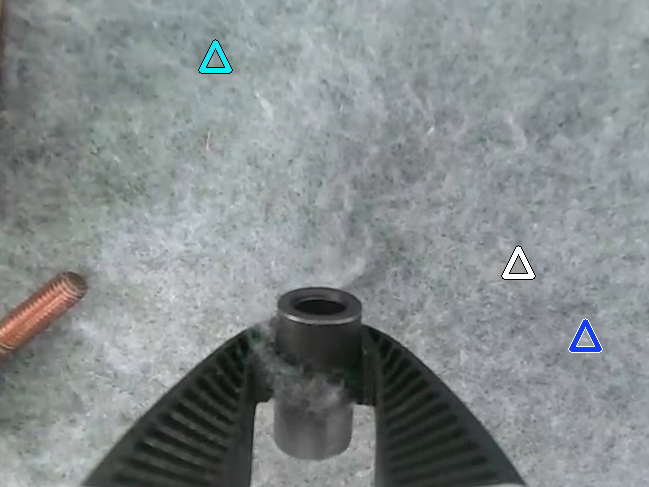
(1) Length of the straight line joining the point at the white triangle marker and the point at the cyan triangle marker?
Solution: 11.0 cm
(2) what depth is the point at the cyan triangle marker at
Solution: 15.5 cm
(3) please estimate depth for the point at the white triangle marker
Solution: 15.6 cm
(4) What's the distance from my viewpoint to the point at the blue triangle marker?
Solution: 15.8 cm
